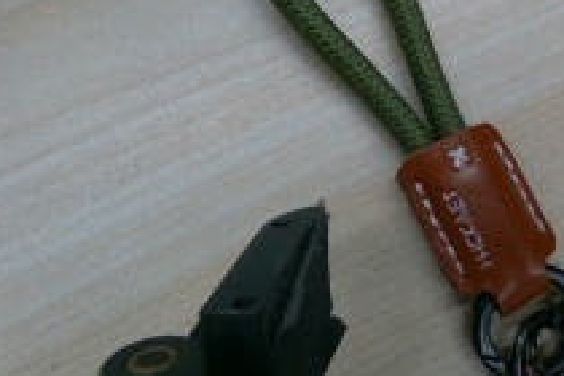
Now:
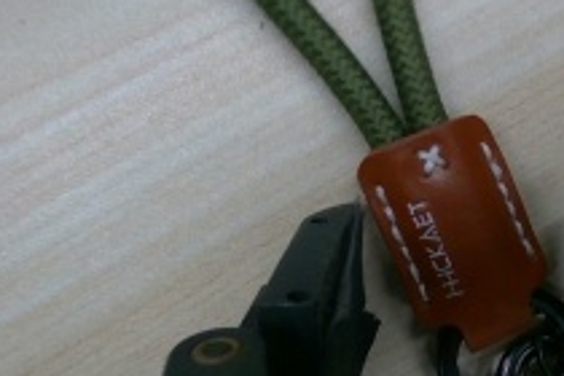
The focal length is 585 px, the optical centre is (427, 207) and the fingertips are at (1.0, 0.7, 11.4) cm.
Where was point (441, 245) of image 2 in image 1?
[472, 225]
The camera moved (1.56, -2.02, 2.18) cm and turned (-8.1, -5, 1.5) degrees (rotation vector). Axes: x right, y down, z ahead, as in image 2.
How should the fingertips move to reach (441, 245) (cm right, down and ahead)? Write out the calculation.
Same point in image 1: (472, 225)
Lens distortion: small
Without the rotation = (472, 225) rotated by (8.1, 5, -1.5) degrees = (524, 140)
Parallax in y = 140 - 245 = -105 px
Pixels from centre = 140 - 207 = -67 px
Depth = (focal length × move down - pixels from centre × move ahead) / parallax = (585 × (-2.02) - (-67) × 2.18) / (-105) = (-1181.7 - (-146.06)) / (-105) = -1035.64 / (-105) = 9.9 cm
Right of the camera = (x - centre x) × depth / focal length = (441 - 427) × 9.9 / 585 = 0.2 cm
Down from the camera = (y - centre y) × depth / focal length = (245 - 207) × 9.9 / 585 = 0.6 cm
Offset = (right, down, depth) - fingertips = (0.2, 0.6, 9.9) - (1.0, 0.7, 11.4) = (-0.8, -0.1, -1.5) cm
Between the fingers? yes
